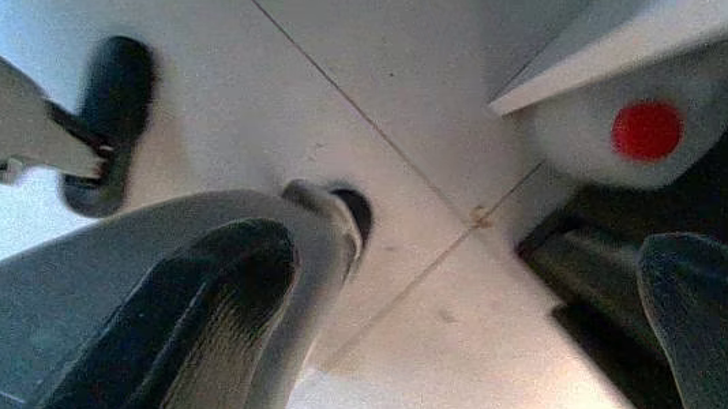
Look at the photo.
Give your best guess for how wide the red cap is. Use centimeters. No need to be exact. Spell it out.
Five centimetres
